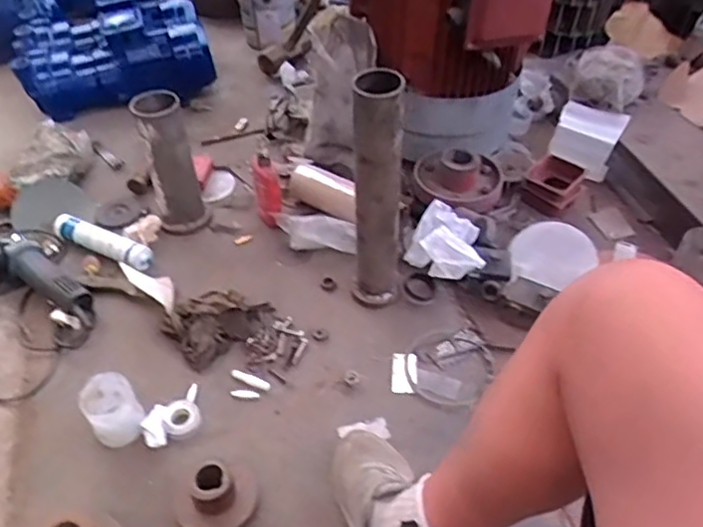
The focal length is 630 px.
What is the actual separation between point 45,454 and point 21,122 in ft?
3.982

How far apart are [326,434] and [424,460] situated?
16.7 centimetres

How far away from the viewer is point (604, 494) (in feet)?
1.655

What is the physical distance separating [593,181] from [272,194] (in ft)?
2.724

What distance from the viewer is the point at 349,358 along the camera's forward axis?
1133 mm

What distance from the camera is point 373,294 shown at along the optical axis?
1.228 metres

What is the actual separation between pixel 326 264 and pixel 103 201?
602 millimetres

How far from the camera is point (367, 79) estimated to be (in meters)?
0.935

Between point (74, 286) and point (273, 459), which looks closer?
point (273, 459)

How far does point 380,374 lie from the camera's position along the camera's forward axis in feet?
3.673

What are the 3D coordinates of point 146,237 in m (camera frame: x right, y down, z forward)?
(-0.450, -0.058, 1.380)

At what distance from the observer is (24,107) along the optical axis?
1.909m

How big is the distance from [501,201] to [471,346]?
464 millimetres

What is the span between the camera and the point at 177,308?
1.223 metres

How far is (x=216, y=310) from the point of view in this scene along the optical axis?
116.0 cm

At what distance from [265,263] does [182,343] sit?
0.903 feet

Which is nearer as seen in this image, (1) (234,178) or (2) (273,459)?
(2) (273,459)

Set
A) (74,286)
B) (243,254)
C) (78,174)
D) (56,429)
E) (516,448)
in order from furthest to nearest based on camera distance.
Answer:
(78,174) > (243,254) > (74,286) > (56,429) > (516,448)

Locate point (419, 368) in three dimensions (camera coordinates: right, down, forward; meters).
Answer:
(0.123, 0.189, 1.130)

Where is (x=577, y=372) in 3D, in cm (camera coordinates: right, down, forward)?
(19.9, 9.6, 55.3)

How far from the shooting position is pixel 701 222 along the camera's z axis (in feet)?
4.456

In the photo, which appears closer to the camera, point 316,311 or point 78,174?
point 316,311

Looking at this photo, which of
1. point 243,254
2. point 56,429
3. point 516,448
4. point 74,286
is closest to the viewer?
point 516,448
